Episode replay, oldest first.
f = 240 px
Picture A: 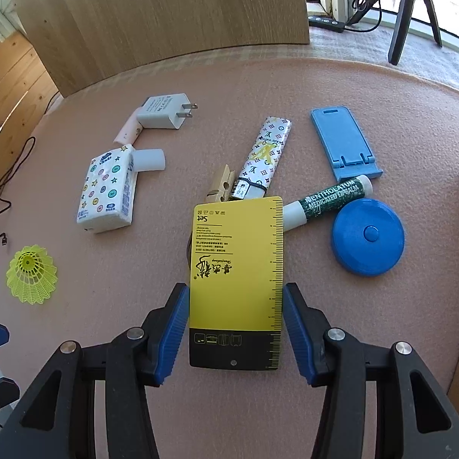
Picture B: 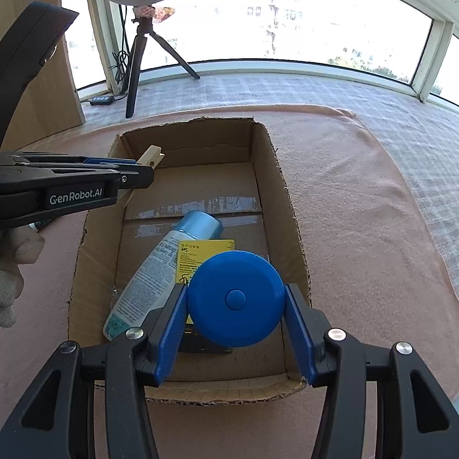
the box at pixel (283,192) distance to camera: 7.6in.
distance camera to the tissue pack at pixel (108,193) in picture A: 6.7in.
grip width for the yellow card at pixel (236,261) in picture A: 1.9in.
